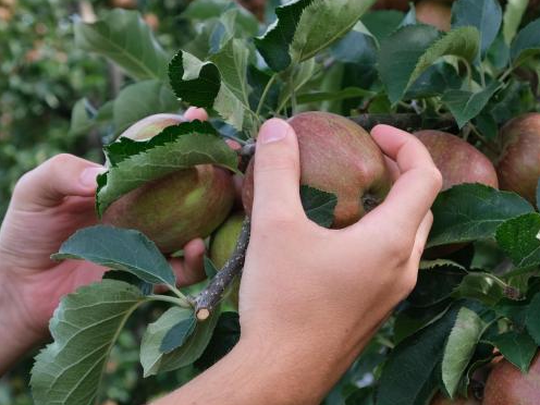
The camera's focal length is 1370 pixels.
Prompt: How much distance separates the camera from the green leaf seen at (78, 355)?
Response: 32.3 in

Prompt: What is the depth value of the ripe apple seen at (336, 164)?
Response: 31.3 in

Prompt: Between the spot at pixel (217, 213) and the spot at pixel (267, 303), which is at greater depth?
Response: the spot at pixel (217, 213)

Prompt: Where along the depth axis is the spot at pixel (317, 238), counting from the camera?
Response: 29.3 in

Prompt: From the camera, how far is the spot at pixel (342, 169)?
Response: 31.4 in

